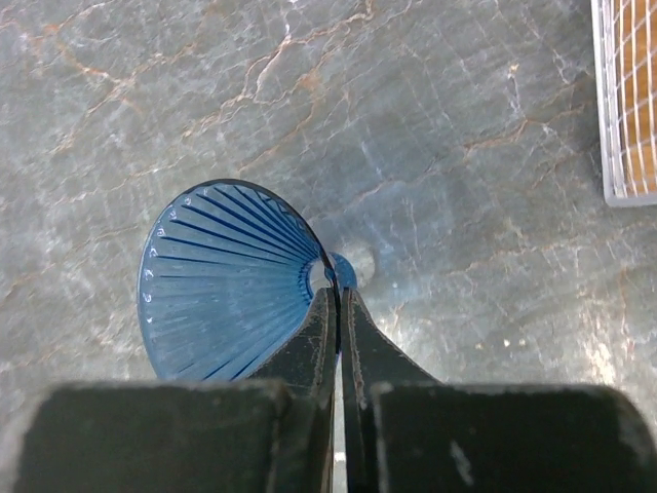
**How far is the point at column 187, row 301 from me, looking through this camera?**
Looks like 18.0 cm.

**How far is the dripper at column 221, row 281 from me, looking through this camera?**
Looks like 18.2 cm.

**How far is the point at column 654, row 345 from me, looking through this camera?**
Looks like 19.2 cm.

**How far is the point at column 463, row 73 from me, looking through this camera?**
Looks like 21.5 cm.

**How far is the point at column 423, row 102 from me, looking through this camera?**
Looks like 22.4 cm.

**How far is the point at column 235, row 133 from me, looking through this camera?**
Looks like 26.7 cm.

